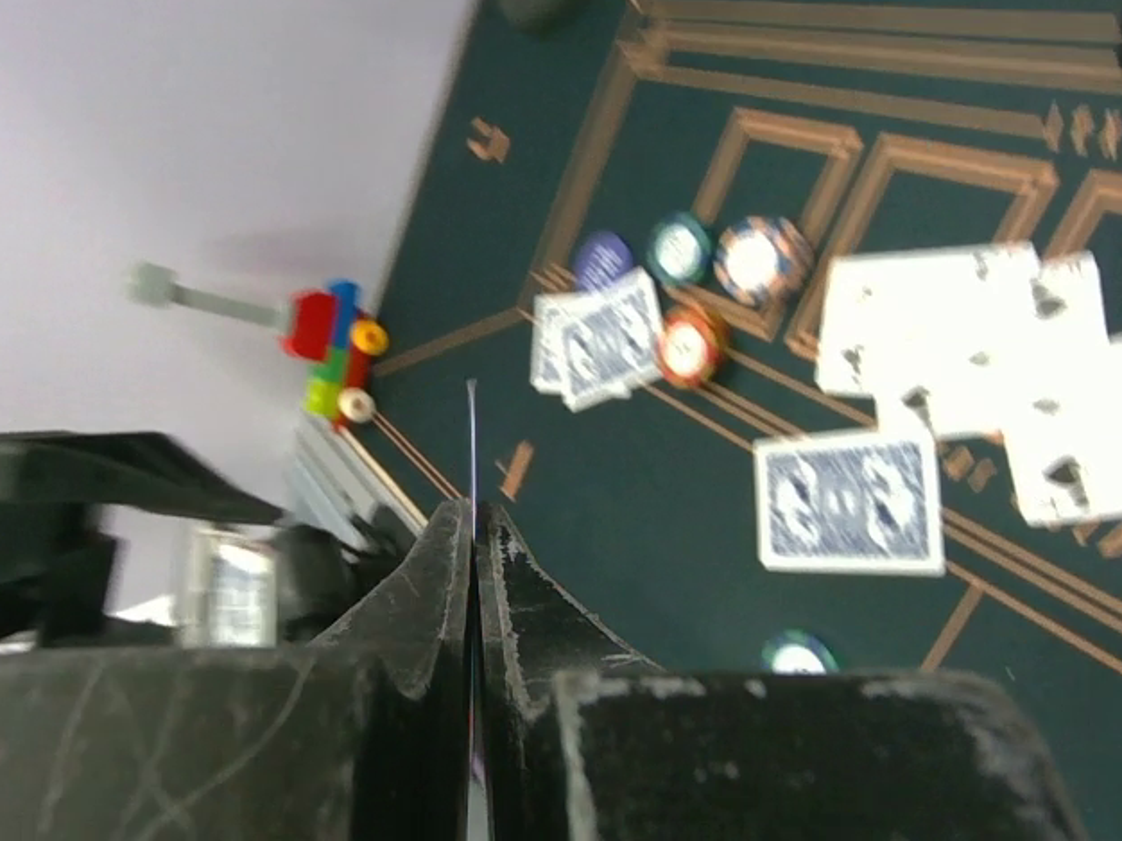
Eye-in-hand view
the card at <850, 504> width (real) = 8.5 centimetres
straight-line distance the dark blue chip at <603, 262> to the card at <850, 504> = 22.3 centimetres
more remote of the card at <850, 504> and the dark blue chip = The dark blue chip
